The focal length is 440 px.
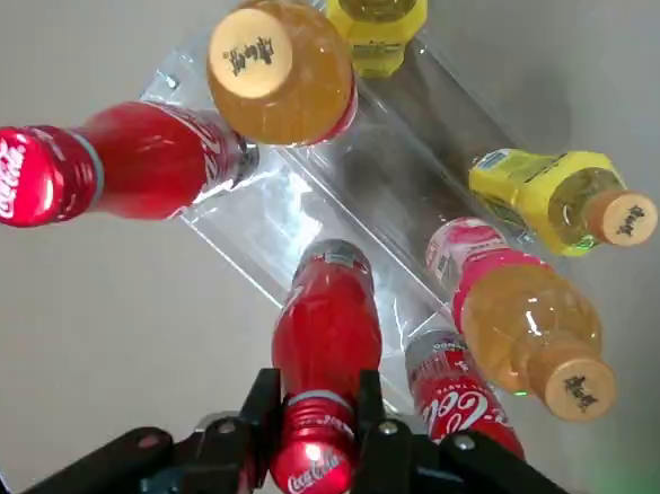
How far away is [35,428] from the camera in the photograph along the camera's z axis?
54.5cm

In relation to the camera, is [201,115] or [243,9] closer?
[243,9]

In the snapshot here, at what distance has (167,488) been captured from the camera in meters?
0.080

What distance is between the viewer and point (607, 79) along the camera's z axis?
40.8 cm

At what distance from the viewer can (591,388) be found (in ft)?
0.550

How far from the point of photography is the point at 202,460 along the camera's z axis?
9.3 cm

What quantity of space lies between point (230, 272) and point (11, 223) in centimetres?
35.5

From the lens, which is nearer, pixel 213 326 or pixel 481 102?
pixel 481 102

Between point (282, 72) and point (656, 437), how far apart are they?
59.3cm

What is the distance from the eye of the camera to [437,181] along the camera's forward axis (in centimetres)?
44.0

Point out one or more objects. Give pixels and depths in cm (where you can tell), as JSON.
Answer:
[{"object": "cola", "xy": [325, 334], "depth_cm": 18.2}, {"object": "bottle tray", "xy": [264, 214]}]

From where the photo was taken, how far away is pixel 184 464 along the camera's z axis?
0.099 metres

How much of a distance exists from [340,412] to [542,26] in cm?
41.7

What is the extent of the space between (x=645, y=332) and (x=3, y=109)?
2.350ft

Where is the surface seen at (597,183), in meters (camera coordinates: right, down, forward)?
(0.159, -0.038, 0.253)

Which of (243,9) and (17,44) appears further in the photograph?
(17,44)

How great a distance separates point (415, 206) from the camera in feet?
1.464

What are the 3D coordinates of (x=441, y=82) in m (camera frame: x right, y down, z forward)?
(0.108, -0.158, 0.419)
